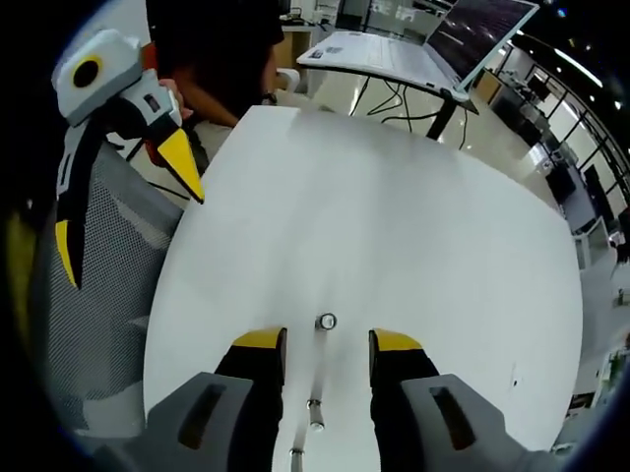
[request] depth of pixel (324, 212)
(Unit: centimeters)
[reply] 26.8
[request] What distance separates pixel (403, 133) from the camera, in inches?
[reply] 14.3
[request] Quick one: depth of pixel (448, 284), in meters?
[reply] 0.244
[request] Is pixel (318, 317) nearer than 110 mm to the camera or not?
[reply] no
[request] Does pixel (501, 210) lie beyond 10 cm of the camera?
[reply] yes
